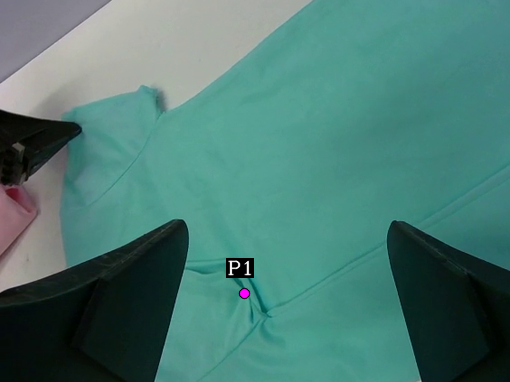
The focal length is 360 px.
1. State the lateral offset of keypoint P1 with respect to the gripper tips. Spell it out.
Four centimetres to the left
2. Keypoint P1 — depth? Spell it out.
Thirty-three centimetres
